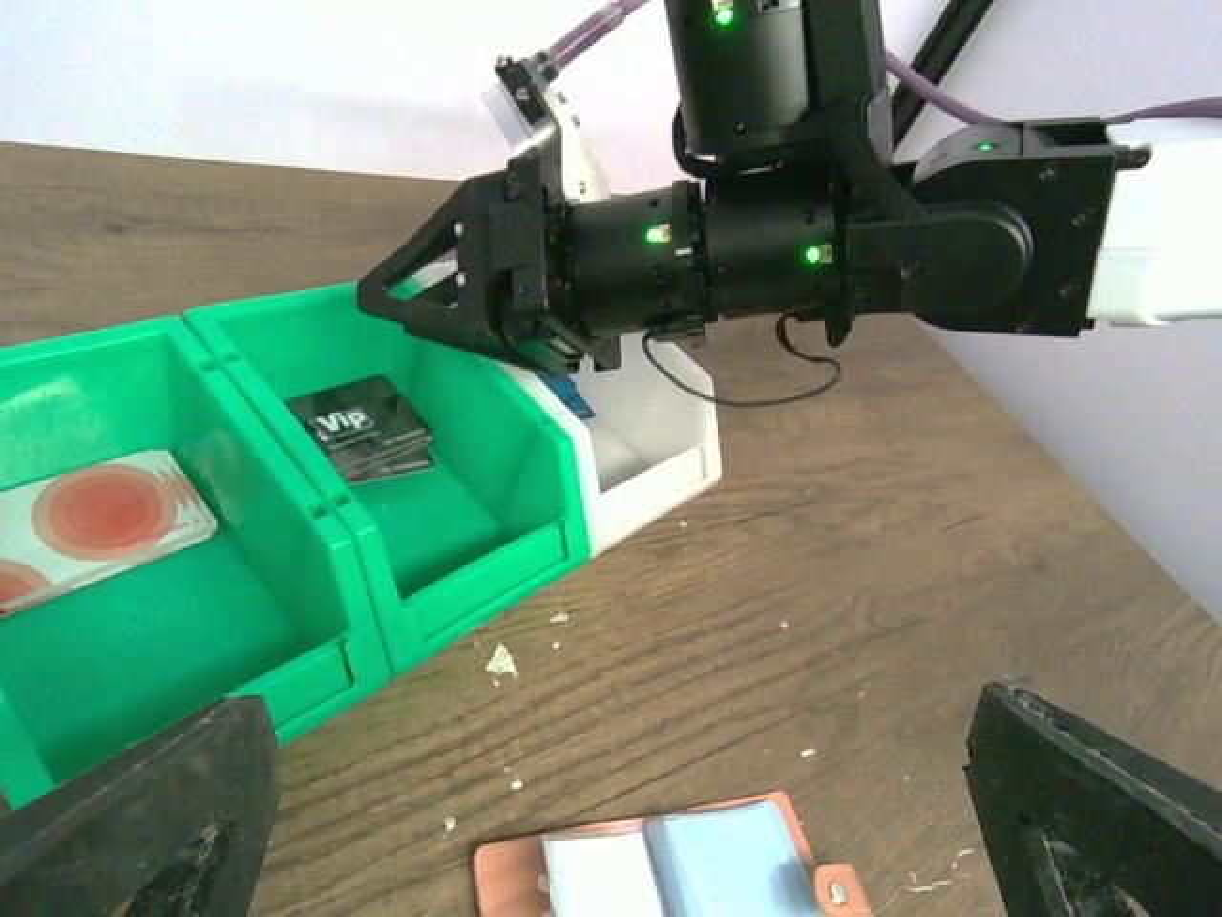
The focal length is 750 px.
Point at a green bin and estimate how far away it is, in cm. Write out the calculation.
Pixel: (461, 539)
Opposite edges: (325, 289), (509, 604)
Size in the image = sqrt((509 - 325)^2 + (604 - 289)^2) = 365 px
Actual size ≈ 18.2 cm
Depth = focal length * actual size / size in the image = 750 * 18.2 / 365 = 37.4 cm
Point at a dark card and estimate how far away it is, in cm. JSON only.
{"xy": [358, 421], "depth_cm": 40.7}
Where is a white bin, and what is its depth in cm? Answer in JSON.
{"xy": [646, 447], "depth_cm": 48.9}
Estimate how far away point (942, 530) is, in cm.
57.2
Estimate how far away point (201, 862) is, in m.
0.082
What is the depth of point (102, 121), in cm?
50.6
